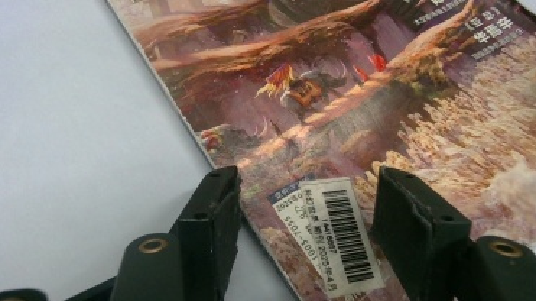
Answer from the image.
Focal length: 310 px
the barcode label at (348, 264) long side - 3.4 centimeters.
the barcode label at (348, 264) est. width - 1.6 centimeters.
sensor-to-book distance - 12.7 centimeters.
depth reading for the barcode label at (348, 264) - 9.0 centimeters.
